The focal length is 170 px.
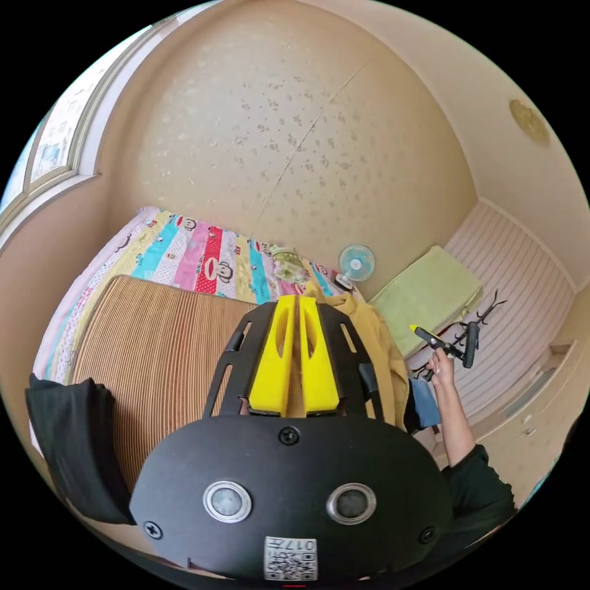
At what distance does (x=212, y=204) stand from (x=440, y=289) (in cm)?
257.8

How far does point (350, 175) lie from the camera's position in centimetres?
117.5

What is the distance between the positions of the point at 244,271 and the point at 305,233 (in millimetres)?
725

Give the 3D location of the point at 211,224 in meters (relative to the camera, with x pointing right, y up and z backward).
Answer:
(-0.666, 0.597, -1.197)

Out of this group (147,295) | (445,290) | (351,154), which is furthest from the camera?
(445,290)

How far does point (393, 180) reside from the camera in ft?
4.115

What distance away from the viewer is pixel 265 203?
1206 mm

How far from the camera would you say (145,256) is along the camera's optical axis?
663 millimetres

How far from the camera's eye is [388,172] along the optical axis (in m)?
1.187

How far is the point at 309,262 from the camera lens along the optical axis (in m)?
1.642

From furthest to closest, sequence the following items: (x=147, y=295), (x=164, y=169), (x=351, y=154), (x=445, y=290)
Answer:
(x=445, y=290)
(x=351, y=154)
(x=164, y=169)
(x=147, y=295)

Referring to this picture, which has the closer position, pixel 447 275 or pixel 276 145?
pixel 276 145

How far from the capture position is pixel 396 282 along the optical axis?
220.1 cm

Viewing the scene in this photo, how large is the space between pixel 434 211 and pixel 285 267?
201.5 centimetres

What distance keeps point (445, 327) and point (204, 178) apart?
9.673 feet

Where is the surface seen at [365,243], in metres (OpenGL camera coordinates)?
(0.725, 0.603, -1.682)

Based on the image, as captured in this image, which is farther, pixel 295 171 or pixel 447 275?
pixel 447 275

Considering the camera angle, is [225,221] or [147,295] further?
[225,221]

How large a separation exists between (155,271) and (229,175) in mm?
849

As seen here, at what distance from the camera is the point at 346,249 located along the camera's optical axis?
4.912 feet

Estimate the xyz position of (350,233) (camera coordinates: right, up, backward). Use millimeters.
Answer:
(523, 655, -1572)

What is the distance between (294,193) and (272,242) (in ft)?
1.487

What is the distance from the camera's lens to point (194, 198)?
3.356 ft
